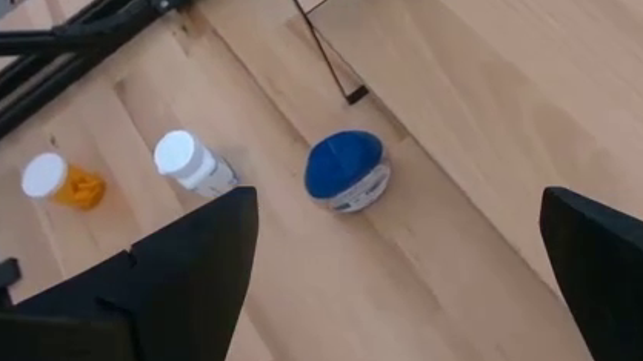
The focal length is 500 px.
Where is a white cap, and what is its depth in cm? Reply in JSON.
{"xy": [45, 172], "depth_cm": 48.0}
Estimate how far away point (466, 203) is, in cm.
44.2
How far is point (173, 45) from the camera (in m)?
0.596
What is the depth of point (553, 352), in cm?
38.1
